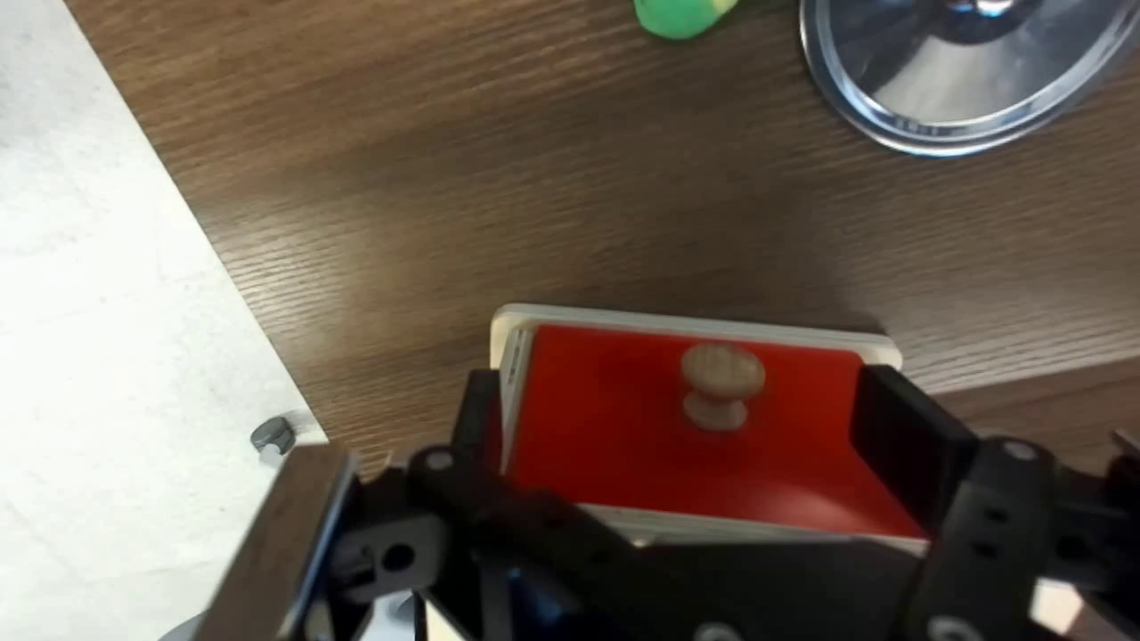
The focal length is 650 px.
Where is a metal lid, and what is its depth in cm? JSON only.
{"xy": [962, 77], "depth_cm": 19.1}
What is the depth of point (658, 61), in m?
0.201
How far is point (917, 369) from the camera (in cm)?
24.6
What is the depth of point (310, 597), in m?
0.084
